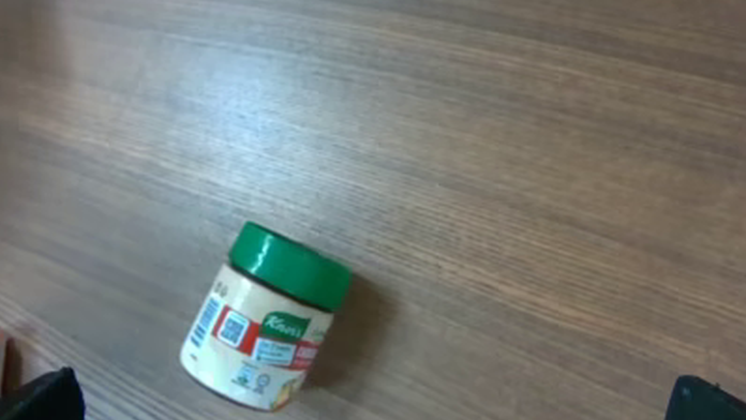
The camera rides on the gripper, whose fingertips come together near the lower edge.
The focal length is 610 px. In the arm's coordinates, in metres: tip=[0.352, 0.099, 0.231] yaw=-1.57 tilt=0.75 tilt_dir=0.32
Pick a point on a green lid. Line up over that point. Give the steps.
Green lid: at (268, 257)
Where the gripper would land: (504, 370)
Gap right in the image ≈ -0.107 m
Gap up in the image ≈ 0.054 m
Image right, in the arm's axes = (cos(yaw), sin(yaw)) = (cos(-1.57), sin(-1.57)) = (0.001, -1.000)
Image up, in the arm's axes = (-sin(yaw), cos(yaw)) = (1.000, 0.001)
Move = gap right * image right + gap up * image up = -0.107 * (0.001, -1.000) + 0.054 * (1.000, 0.001) = (0.054, 0.107) m
Target = tip + move = (0.352, 0.099) + (0.054, 0.107) = (0.406, 0.206) m
Distance to move = sqrt(0.054^2 + 0.107^2) = 0.120 m
Lined up to begin with (within 0.02 m)? 0.120 >= 0.02, so no
